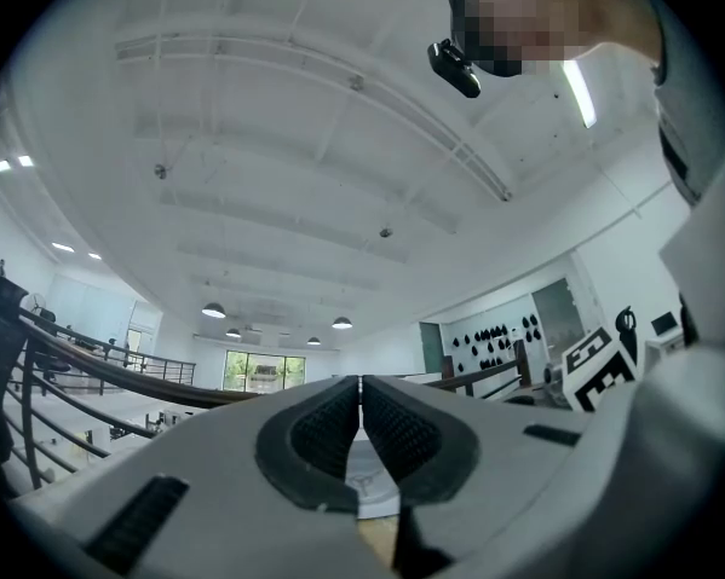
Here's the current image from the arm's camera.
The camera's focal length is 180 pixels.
- Need the farther of the spot at pixel (251, 383) and the spot at pixel (396, 114) from the camera.
- The spot at pixel (251, 383) is deeper.
- Need to know the nearer one: the spot at pixel (500, 377) or the spot at pixel (239, 387).
- The spot at pixel (500, 377), I think.
- Any idea how far the spot at pixel (396, 114) is from the spot at pixel (251, 383) in feet? Roughly is fine.
- My estimate is 26 ft.
- How far is the spot at pixel (379, 319) from me, looking through this camera in feet? Roughly is fine.
- Estimated at 18 ft.
- How far away does the spot at pixel (424, 177) sit from the point where this was shot in feet? Roughly is fine.
- Roughly 8 ft.
